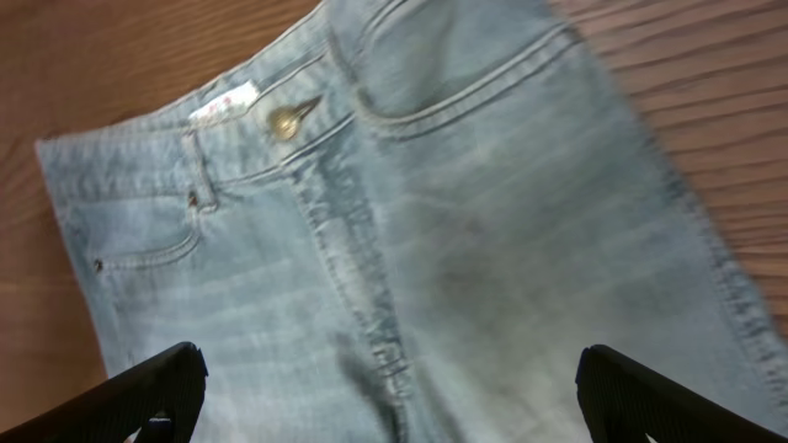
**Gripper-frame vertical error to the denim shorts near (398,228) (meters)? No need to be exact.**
down by 0.03 m

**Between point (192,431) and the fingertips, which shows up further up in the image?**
the fingertips

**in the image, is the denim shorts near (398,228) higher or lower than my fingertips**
higher

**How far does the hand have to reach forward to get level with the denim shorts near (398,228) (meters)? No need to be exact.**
0.13 m

